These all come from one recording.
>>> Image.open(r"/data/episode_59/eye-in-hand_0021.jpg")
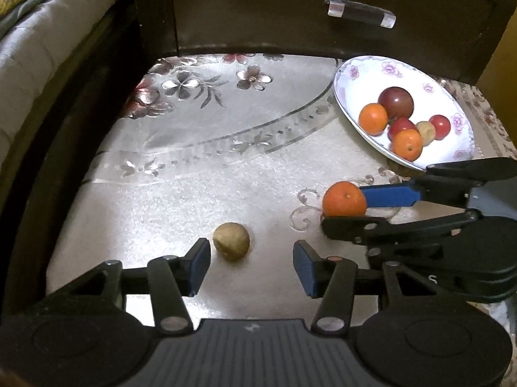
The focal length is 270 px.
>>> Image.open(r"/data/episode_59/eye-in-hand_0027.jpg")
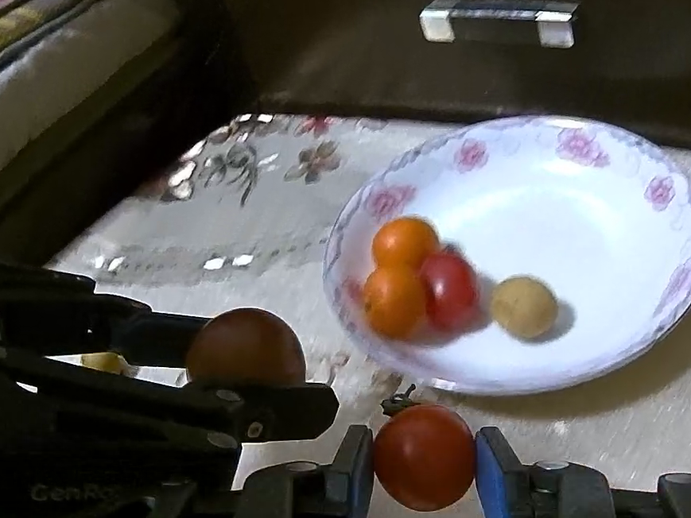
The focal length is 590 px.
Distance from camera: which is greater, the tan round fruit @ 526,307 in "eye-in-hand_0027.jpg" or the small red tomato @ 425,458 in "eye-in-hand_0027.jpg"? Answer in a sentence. Comparing how far the tan round fruit @ 526,307 in "eye-in-hand_0027.jpg" and the small red tomato @ 425,458 in "eye-in-hand_0027.jpg" are from the camera, the farther is the tan round fruit.
